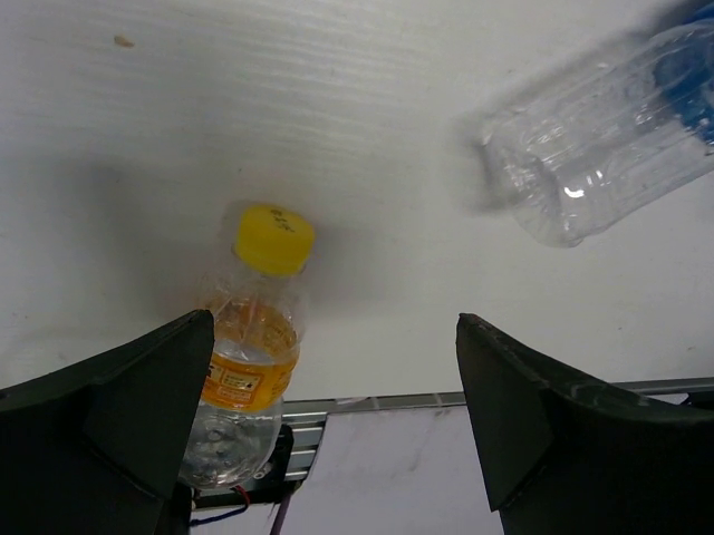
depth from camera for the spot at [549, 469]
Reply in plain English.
The range from the camera to the spot at [549, 469] is 7.9 cm.
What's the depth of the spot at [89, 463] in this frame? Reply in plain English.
From the viewpoint of this photo, the spot at [89, 463] is 8.1 cm away.
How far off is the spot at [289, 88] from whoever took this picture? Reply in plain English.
The range from the camera to the spot at [289, 88] is 17.8 cm.
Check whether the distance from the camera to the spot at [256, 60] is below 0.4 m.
yes
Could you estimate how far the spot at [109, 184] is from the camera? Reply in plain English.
The camera is separated from the spot at [109, 184] by 18.3 cm.
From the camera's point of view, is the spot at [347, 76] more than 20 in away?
no
